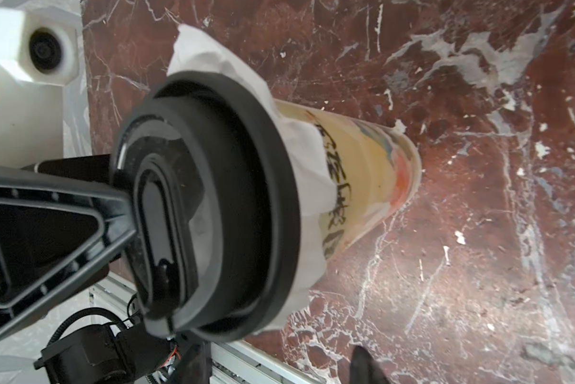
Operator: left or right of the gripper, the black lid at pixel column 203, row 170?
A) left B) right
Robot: A) left
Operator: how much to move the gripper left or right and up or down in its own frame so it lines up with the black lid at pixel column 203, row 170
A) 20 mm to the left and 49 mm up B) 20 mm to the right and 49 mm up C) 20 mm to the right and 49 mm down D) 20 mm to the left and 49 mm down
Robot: A) 20 mm to the left and 49 mm up
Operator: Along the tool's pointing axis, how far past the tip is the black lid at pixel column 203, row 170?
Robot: 17 mm
